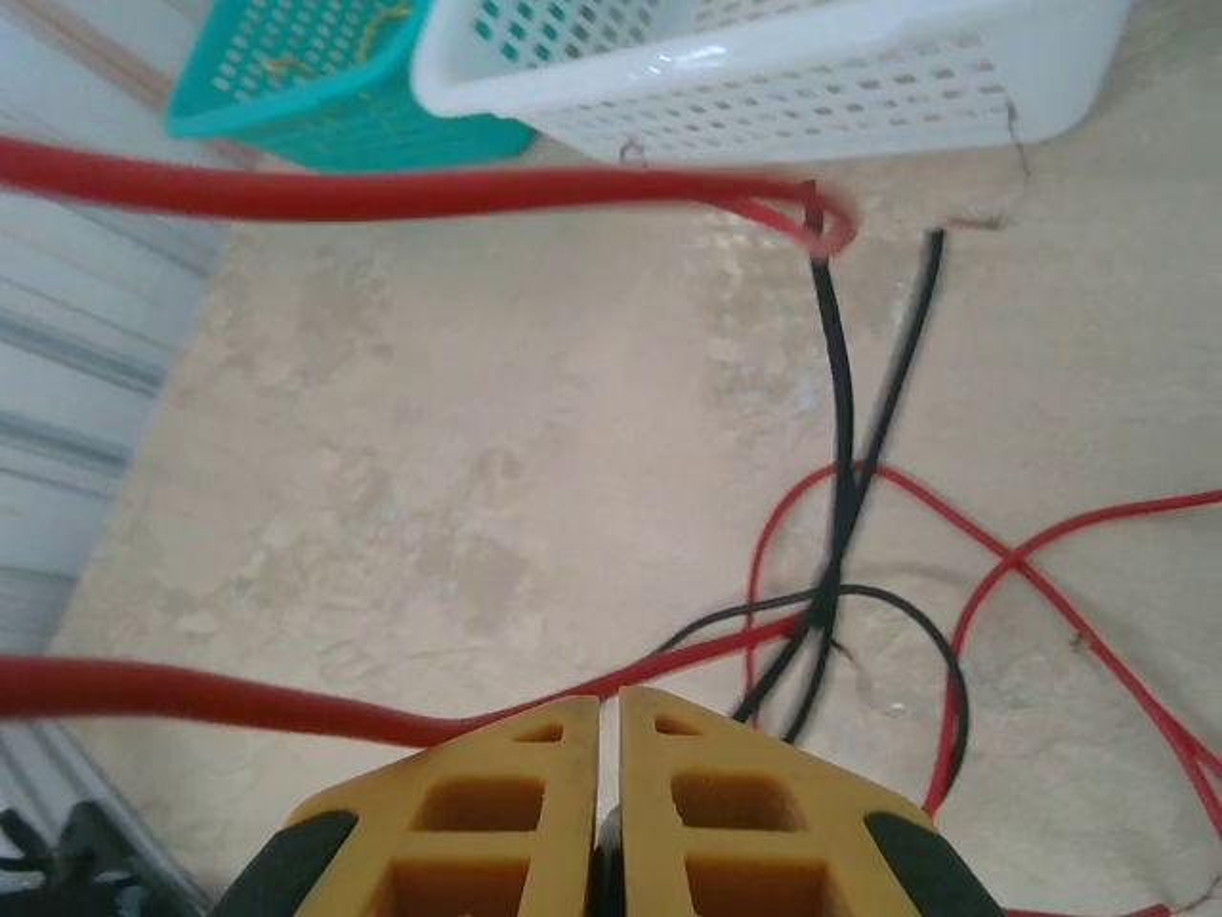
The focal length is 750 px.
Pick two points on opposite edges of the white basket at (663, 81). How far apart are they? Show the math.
Real span ≈ 23.8 cm
Edge pixels: (413, 81), (1102, 81)
Apparent span = 1102 - 413 = 689 px
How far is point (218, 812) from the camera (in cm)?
39.3
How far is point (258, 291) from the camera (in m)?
0.555
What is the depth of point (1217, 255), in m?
0.216
